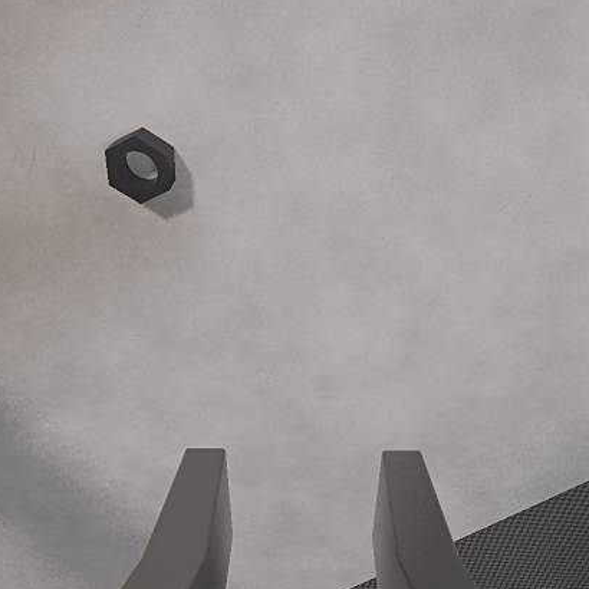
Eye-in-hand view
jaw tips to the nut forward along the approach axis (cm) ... 18.5
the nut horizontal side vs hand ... left
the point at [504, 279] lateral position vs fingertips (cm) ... right 9.7
